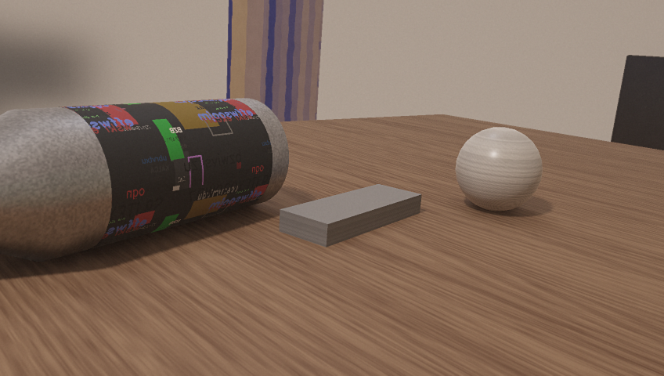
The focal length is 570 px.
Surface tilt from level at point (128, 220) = 64 degrees
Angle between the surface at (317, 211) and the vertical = 90 degrees
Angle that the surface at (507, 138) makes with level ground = 33 degrees
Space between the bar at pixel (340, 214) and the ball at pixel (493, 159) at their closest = 0.032 m
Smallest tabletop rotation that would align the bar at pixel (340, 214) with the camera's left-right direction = 52 degrees
